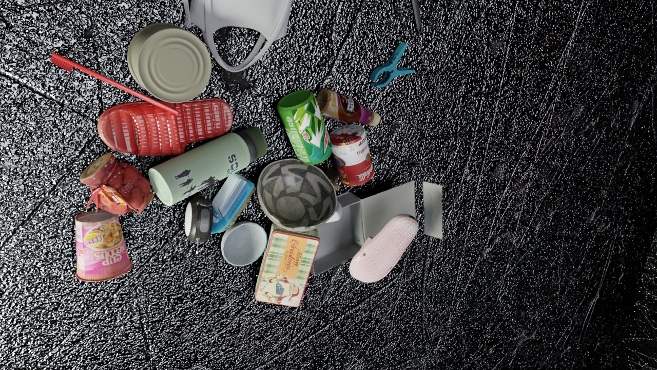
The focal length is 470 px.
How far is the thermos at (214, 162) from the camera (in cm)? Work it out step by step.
Opposite edges: (154, 190), (264, 135)
Physical span across the view ≈ 23.7 cm
Apparent span = √((264 − 154)² + (190 − 135)²) = 123 px
Distance from the camera = focal length × physical span / apparent span = 470 × 23.7 / 123 = 90.6 cm
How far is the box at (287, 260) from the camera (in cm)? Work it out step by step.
Opposite edges: (297, 232), (277, 304)
Physical span across the view ≈ 17.5 cm
Apparent span = √((297 − 277)² + (304 − 232)²) = 75 px
Distance from the camera = focal length × physical span / apparent span = 470 × 17.5 / 75 = 109.7 cm
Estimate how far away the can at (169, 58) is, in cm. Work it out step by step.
Opposite edges: (127, 63), (211, 63)
Physical span across the view ≈ 14.5 cm
Apparent span = 211 − 127 = 84 px
Distance from the camera = focal length × physical span / apparent span = 470 × 14.5 / 84 = 81.1 cm
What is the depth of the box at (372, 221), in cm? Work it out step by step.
Opposite edges: (318, 236), (442, 199)
Physical span across the view ≈ 33.0 cm
Apparent span = √((442 − 318)² + (236 − 199)²) = 129 px
Distance from the camera = focal length × physical span / apparent span = 470 × 33.0 / 129 = 120.2 cm
